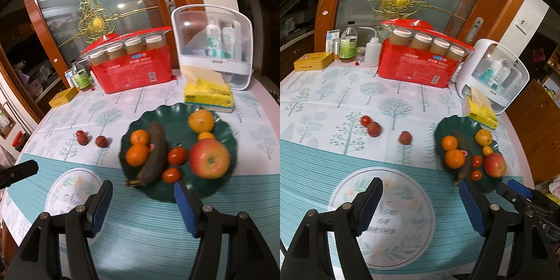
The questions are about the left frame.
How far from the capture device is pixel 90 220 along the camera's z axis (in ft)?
0.21

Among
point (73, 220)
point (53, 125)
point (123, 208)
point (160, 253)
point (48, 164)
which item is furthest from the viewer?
point (53, 125)

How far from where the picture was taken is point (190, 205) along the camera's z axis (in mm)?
75

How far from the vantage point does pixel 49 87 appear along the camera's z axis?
128.1cm

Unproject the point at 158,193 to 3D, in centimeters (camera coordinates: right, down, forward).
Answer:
(3.0, 8.6, 20.1)

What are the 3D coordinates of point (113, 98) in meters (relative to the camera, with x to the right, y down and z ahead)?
(-0.105, -0.165, 0.490)

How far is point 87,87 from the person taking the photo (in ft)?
2.09

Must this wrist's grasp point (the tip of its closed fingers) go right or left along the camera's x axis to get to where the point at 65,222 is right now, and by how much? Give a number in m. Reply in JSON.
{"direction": "left", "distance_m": 0.049}

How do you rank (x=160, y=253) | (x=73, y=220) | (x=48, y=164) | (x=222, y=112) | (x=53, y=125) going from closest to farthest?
(x=73, y=220), (x=160, y=253), (x=222, y=112), (x=48, y=164), (x=53, y=125)

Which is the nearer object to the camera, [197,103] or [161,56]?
[197,103]

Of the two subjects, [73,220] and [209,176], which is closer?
[73,220]

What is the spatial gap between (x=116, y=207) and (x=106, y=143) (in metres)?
0.16

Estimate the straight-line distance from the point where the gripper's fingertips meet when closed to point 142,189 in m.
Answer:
0.09

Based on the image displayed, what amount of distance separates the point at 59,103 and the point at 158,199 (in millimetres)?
738

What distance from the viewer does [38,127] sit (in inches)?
23.27

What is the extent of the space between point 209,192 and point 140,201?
0.12 meters

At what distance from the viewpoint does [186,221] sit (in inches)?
2.87

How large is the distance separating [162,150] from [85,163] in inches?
7.96

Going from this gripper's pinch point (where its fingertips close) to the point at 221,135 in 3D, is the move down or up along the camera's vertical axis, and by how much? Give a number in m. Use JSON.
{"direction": "up", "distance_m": 0.057}

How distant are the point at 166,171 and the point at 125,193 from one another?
3.52 inches

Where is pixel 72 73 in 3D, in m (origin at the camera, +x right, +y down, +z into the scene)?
(-0.360, -0.363, 0.580)

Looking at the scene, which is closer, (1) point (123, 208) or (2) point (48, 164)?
(1) point (123, 208)

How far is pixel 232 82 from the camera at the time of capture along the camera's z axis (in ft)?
1.12

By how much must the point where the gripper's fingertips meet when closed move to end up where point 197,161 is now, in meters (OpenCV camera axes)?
(0.082, -0.014, 0.056)

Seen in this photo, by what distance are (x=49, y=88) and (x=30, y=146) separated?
1183 mm

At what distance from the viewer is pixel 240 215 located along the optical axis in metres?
0.06

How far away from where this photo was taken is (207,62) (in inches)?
11.98
